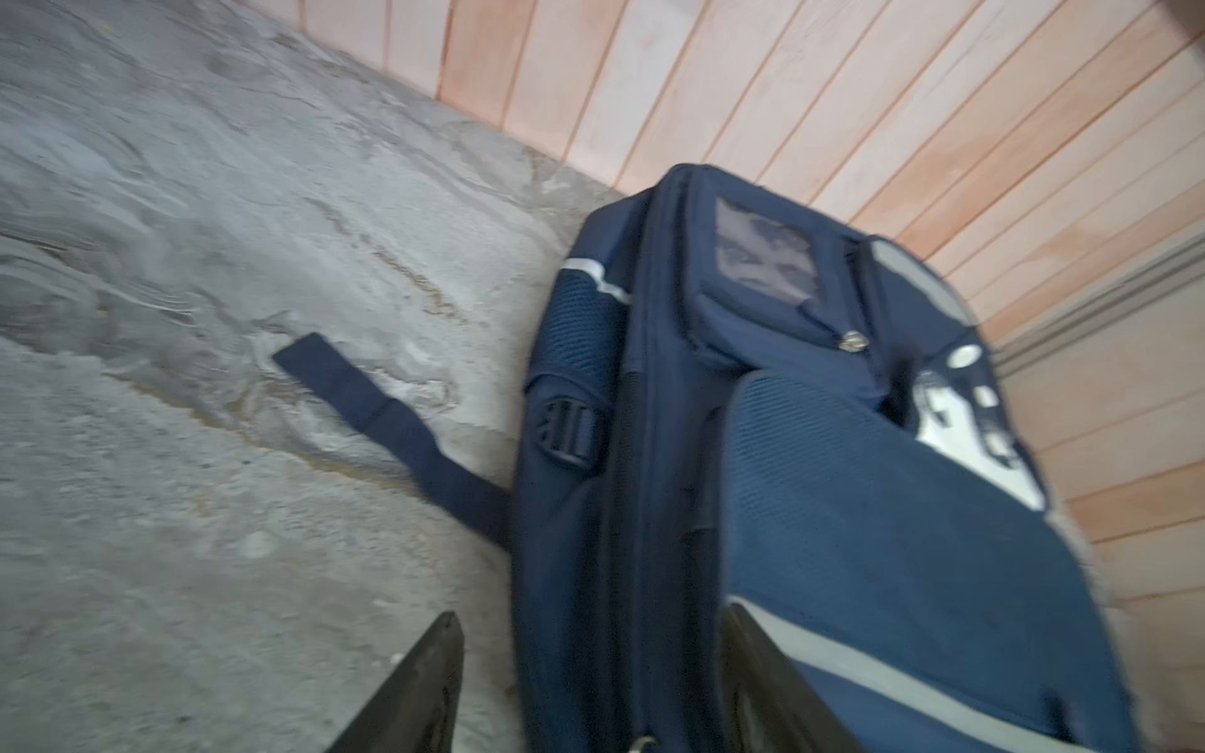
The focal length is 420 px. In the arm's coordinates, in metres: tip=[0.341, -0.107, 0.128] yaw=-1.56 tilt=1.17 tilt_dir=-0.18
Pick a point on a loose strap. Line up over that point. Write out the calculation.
Loose strap: at (391, 418)
Going straight down, the gripper lands at: (473, 683)
Offset right in the picture ≈ -0.060 m
Offset up in the picture ≈ 0.100 m
Picture right, in the arm's axes = (cos(yaw), sin(yaw)) = (cos(-1.56), sin(-1.56)) = (0.011, -1.000)
Picture up, in the arm's axes = (-sin(yaw), cos(yaw)) = (1.000, 0.011)
Move = offset right * picture right + offset up * picture up = -0.060 * (0.011, -1.000) + 0.100 * (1.000, 0.011) = (0.099, 0.061) m
Goal = tip + move = (0.341, -0.107) + (0.099, 0.061) = (0.440, -0.046) m
Distance to move = sqrt(0.099^2 + 0.061^2) = 0.116 m
Already lined up (within 0.02 m)? 0.116 >= 0.02, so no
